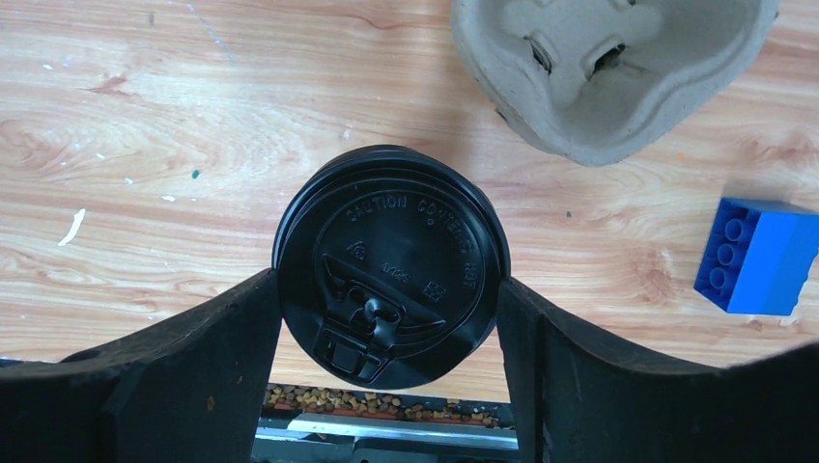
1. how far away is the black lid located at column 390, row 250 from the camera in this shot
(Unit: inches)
Measured from the camera, the black lid located at column 390, row 250 is 5.5 in away.
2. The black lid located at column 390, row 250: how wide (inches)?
The black lid located at column 390, row 250 measures 3.2 in across.
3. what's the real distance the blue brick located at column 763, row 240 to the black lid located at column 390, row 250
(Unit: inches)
The Euclidean distance from the blue brick located at column 763, row 240 to the black lid located at column 390, row 250 measures 8.9 in.
